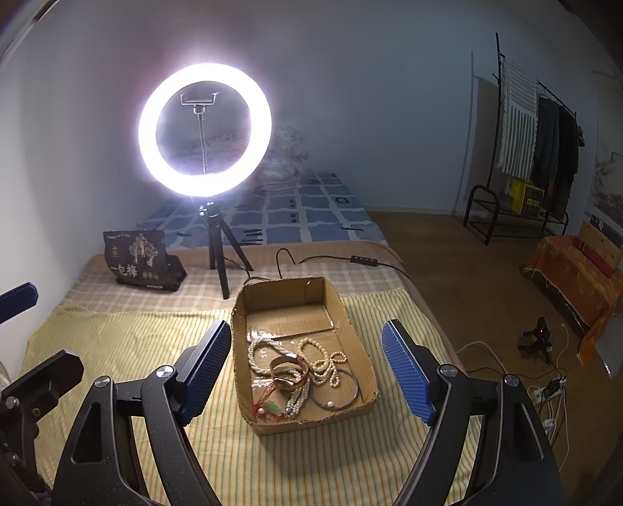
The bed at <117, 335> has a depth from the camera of 36.7 centimeters.
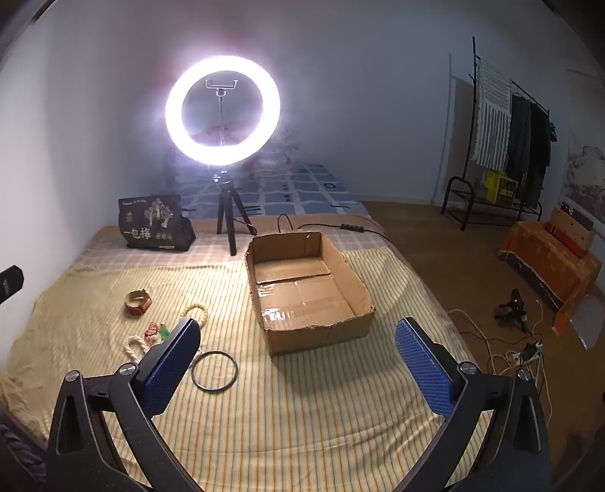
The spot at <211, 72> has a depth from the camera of 36.7 centimeters.
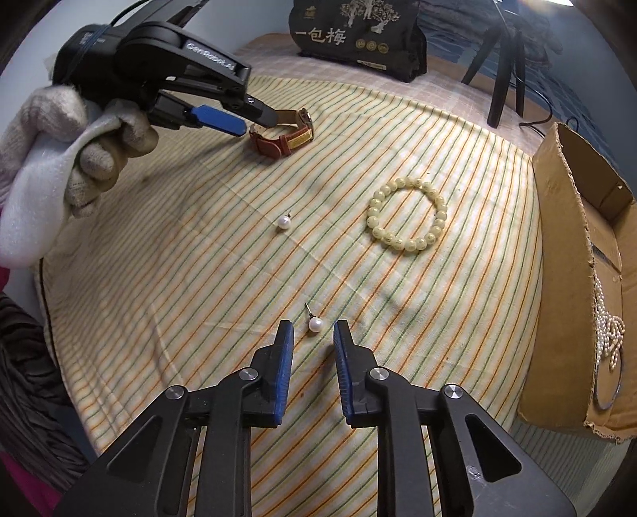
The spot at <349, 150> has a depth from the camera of 19.1 centimeters.
